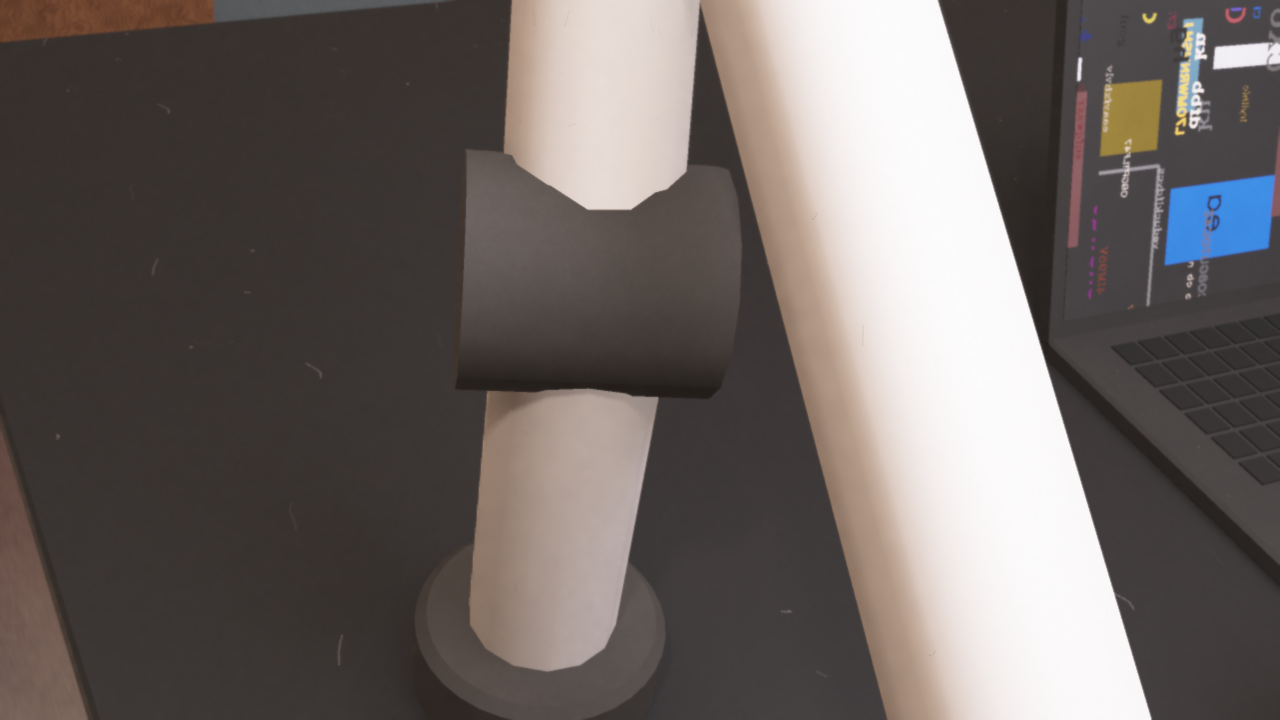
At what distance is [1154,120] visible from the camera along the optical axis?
69.9 centimetres

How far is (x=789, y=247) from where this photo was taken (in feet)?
0.95

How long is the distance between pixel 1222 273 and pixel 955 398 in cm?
55.1

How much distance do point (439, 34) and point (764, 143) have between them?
26.76 inches

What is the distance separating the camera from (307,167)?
76.4cm

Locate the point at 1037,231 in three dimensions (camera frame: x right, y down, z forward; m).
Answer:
(0.247, -0.080, 0.822)

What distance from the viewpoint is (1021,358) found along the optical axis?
276 mm

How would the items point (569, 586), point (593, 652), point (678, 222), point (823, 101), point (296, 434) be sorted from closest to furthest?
1. point (823, 101)
2. point (678, 222)
3. point (569, 586)
4. point (593, 652)
5. point (296, 434)

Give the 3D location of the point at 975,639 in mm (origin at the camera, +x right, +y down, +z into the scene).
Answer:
(67, 56, 263)

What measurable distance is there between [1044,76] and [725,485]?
569 mm

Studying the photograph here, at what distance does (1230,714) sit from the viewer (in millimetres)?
531

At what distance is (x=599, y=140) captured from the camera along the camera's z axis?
1.168ft

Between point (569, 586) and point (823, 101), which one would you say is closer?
point (823, 101)

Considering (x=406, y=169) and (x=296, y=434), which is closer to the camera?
(x=296, y=434)

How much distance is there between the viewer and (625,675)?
461 millimetres

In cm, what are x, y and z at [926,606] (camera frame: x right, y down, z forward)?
(5.8, 5.0, 26.8)

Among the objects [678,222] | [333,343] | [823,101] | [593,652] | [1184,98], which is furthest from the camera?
[1184,98]

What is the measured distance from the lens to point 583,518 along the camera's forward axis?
0.41m

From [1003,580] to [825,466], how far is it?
4.7 cm

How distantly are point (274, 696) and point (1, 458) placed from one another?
4.562ft

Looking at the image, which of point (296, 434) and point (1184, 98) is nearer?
point (296, 434)

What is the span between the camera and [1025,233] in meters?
0.82

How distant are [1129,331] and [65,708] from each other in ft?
3.88
